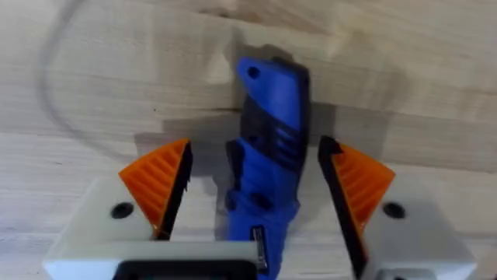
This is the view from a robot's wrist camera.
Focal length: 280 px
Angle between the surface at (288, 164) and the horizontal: 11 deg
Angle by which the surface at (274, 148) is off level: 12 deg
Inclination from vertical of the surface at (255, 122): 49 deg
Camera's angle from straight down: 29 deg
